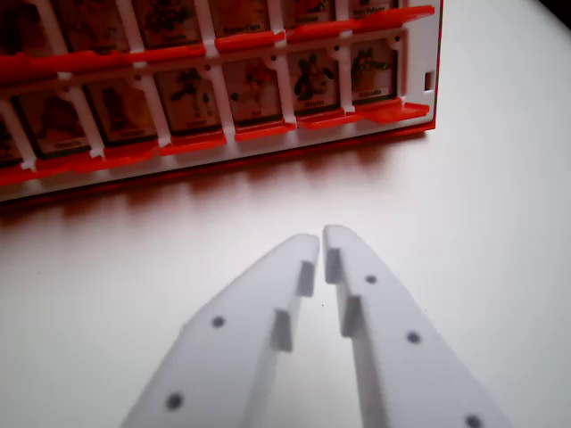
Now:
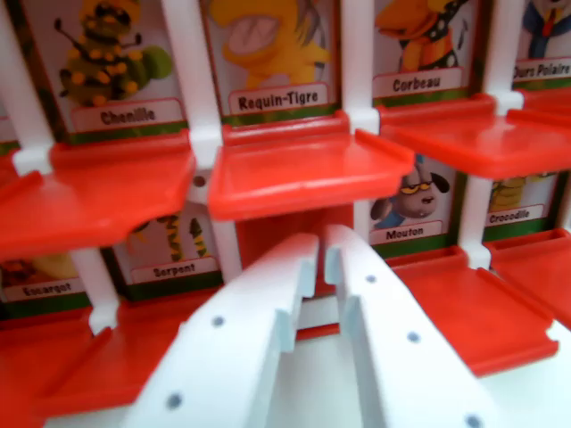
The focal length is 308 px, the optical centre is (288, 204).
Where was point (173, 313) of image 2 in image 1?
[198, 139]
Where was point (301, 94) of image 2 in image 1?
[252, 25]
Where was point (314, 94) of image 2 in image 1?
[258, 25]
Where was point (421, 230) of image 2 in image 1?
[323, 101]
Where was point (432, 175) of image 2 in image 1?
[323, 68]
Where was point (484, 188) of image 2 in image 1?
[346, 70]
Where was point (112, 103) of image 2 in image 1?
[167, 32]
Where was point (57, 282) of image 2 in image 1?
[138, 128]
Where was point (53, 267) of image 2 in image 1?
[137, 120]
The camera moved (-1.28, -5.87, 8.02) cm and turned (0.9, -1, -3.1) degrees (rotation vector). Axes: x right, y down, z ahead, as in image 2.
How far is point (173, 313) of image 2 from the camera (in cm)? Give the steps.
In image 1: (198, 139)
Lens distortion: small
With the camera's turn undone = (198, 139) rotated by (-0.9, 1, 3.1) degrees = (208, 140)
Parallax in y = 140 - 313 = -173 px
Pixels from centre = 140 - 204 = -64 px
Depth = (focal length · move down - pixels from centre · move ahead) / parallax = (308 · (-5.87) - (-64) · 8.02) / (-173) = (-1807.96 - (-513.28)) / (-173) = -1294.68 / (-173) = 7.5 cm
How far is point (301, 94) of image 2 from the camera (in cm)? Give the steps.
In image 1: (252, 25)
Lens distortion: small
With the camera's turn undone = (252, 25) rotated by (-0.9, 1, 3.1) degrees = (267, 30)
Parallax in y = 30 - 94 = -64 px
Pixels from centre = 30 - 204 = -174 px
Depth = (focal length · move down - pixels from centre · move ahead) / parallax = (308 · (-5.87) - (-174) · 8.02) / (-64) = (-1807.96 - (-1395.48)) / (-64) = -412.48 / (-64) = 6.4 cm
